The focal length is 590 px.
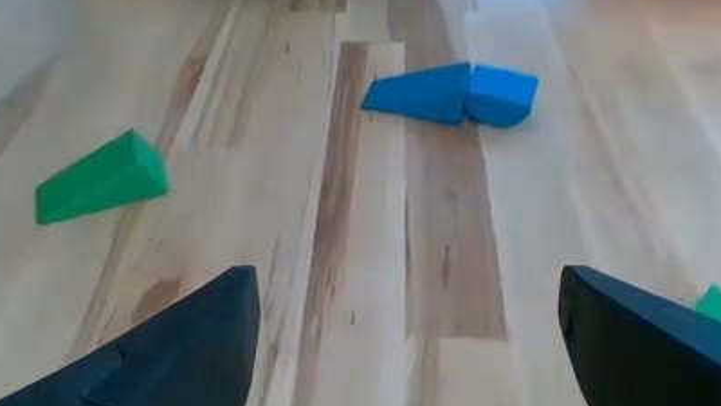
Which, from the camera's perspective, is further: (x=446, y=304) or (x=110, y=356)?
(x=446, y=304)

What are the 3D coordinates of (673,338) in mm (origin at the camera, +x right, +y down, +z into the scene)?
(40, 17, 75)

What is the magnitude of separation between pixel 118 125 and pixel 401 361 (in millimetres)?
218

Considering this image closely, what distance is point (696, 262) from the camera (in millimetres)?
274

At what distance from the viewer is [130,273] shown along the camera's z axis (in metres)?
0.269

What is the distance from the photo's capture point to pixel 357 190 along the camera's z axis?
30.6cm

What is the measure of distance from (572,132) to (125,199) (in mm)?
249

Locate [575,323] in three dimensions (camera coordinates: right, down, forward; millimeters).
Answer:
(37, 20, 100)

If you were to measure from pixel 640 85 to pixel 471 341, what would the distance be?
22.6 centimetres

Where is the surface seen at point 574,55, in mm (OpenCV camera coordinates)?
(145, -101, 396)

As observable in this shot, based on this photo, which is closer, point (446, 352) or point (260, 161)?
point (446, 352)

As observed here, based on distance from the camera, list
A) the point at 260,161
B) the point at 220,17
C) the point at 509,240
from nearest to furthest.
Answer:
the point at 509,240
the point at 260,161
the point at 220,17

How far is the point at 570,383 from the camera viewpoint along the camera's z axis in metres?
0.233

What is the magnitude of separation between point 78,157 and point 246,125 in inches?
3.68

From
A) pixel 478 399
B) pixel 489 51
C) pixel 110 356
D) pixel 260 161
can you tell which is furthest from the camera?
pixel 489 51

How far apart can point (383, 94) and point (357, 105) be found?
0.66 inches

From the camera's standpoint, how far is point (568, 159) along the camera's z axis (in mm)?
323

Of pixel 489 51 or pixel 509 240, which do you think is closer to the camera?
pixel 509 240

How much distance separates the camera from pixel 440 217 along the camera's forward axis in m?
0.294

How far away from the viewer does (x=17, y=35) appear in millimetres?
411

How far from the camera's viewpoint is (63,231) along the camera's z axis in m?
0.286

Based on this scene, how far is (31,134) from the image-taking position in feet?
1.104

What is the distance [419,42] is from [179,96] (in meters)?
0.166
